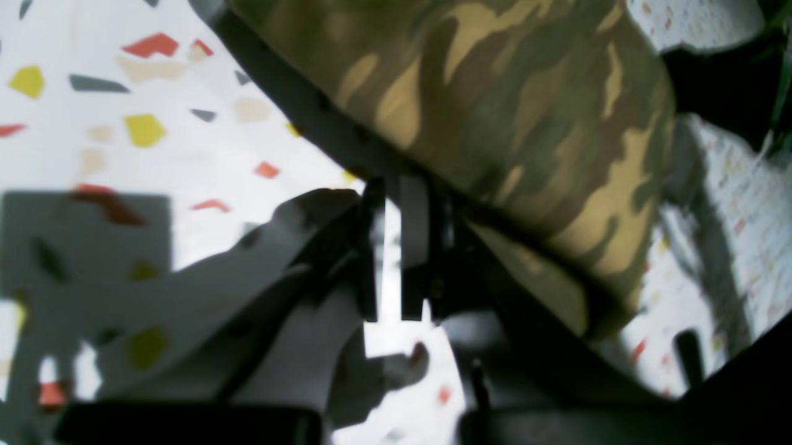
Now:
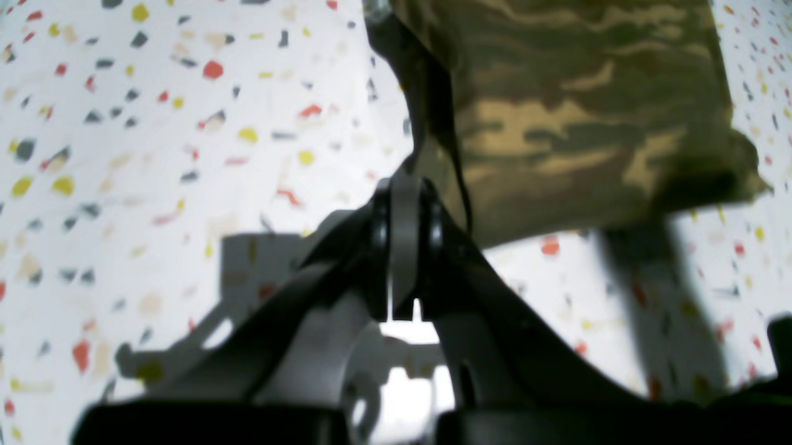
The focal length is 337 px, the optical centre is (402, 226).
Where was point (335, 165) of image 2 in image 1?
[204, 146]
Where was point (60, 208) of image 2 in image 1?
out of view
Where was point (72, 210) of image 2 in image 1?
out of view
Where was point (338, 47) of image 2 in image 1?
out of view
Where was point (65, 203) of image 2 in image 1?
out of view
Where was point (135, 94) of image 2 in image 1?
out of view
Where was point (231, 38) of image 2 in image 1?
out of view
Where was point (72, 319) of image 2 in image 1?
out of view
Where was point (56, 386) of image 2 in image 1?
out of view
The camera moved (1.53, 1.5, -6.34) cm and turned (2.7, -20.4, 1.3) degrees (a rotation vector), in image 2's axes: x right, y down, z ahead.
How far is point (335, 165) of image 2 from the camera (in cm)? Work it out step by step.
In image 1: (204, 146)
Lens distortion: small
Without the rotation = (204, 146) rotated by (-2.7, 20.4, -1.3) degrees = (342, 174)
Parallax in y = 174 - 165 = 9 px, too small to triangulate
Depth by eye: about 19.9 cm
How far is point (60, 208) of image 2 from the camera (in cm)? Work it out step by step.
In image 1: out of view, so can't triangulate
Depth by eye: about 17.4 cm
